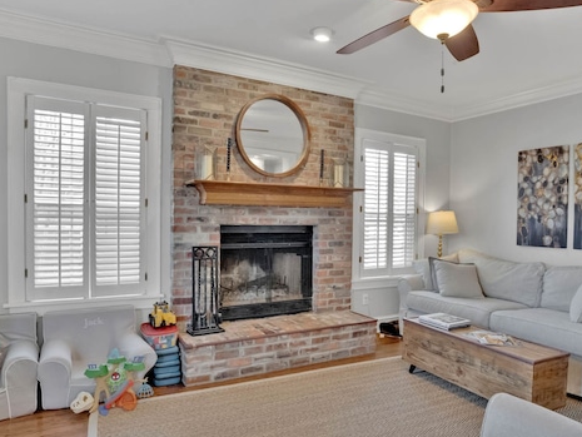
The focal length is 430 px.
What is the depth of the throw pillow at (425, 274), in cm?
474.6
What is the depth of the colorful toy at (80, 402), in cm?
285.2
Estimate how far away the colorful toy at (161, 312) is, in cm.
351.4
